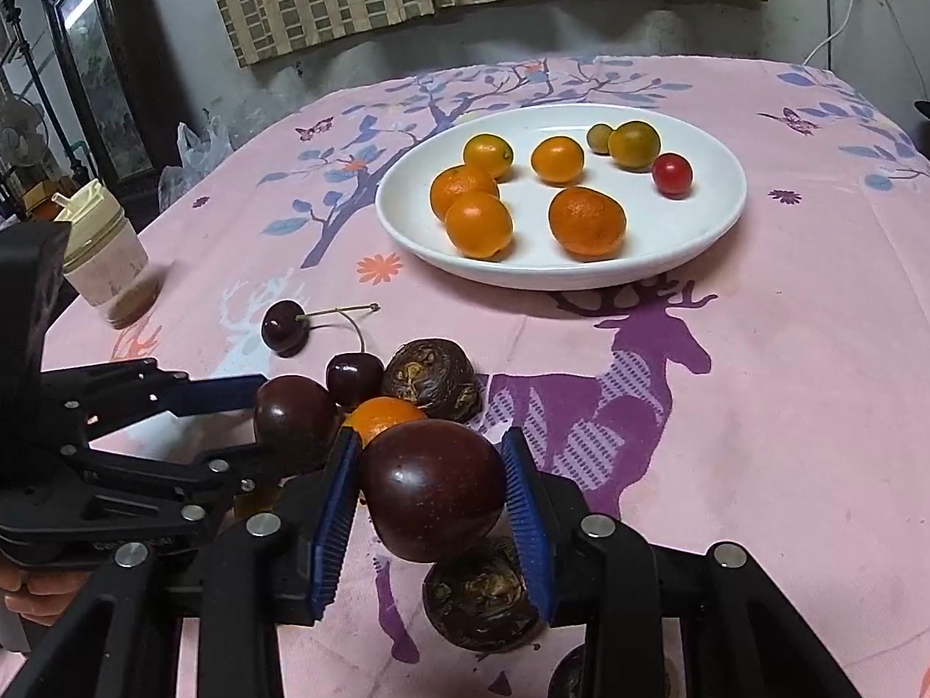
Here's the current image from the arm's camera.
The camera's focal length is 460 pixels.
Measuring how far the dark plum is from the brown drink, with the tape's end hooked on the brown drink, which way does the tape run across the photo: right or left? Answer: Right.
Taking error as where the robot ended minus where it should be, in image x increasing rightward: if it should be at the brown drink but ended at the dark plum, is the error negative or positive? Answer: Positive.
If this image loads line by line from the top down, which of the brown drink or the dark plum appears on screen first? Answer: The brown drink.
